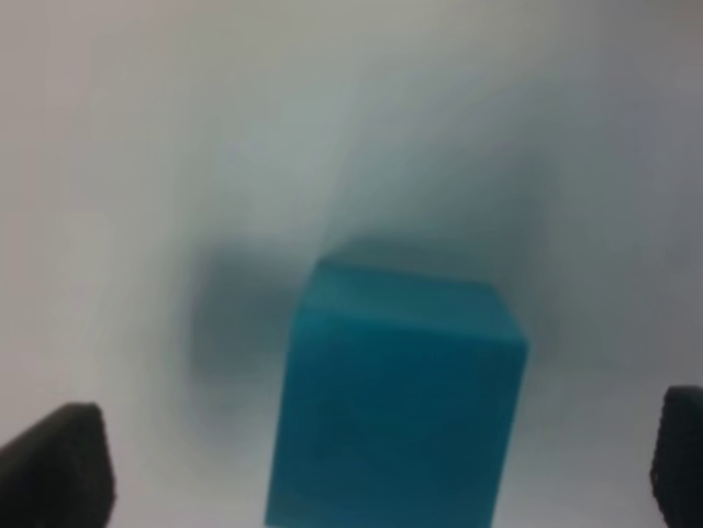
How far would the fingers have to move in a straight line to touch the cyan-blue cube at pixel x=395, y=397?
12 mm
